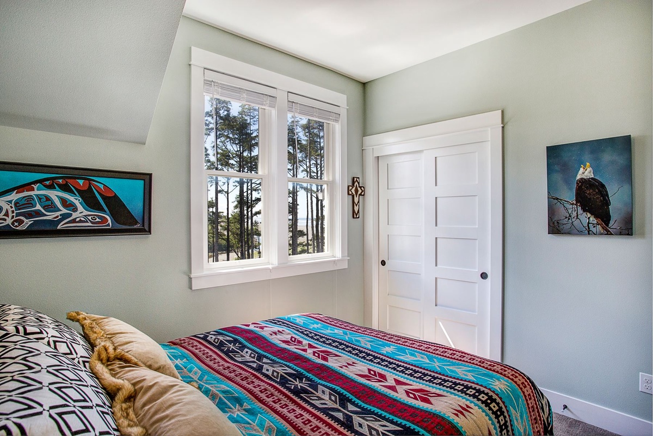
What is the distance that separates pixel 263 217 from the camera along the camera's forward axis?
308 cm

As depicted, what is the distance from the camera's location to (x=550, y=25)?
261 centimetres

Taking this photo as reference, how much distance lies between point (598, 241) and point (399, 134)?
1.87m

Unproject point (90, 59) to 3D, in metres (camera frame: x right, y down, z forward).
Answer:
(-1.16, -0.78, 1.75)

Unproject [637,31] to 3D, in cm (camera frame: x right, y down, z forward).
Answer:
(197, -117, 226)

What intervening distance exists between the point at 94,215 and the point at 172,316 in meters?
0.85

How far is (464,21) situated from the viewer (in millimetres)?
2662

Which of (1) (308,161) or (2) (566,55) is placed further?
(1) (308,161)

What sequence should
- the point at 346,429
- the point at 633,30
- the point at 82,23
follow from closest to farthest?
1. the point at 346,429
2. the point at 82,23
3. the point at 633,30

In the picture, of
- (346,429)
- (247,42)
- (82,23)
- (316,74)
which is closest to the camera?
(346,429)

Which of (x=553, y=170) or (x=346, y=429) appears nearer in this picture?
(x=346, y=429)

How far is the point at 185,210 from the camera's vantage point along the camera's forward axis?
8.36ft

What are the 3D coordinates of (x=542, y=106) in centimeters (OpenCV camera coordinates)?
(160, -83, 266)

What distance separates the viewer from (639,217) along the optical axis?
7.32ft

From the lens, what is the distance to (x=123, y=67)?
187cm

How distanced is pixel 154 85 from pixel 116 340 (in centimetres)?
141

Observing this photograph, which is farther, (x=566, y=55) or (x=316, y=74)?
(x=316, y=74)

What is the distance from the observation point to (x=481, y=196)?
299 centimetres

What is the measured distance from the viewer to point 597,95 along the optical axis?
241 cm

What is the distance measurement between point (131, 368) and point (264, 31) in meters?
2.52

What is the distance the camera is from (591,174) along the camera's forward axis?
2.37 m

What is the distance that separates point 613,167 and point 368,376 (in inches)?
82.8

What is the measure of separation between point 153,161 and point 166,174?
0.38 ft
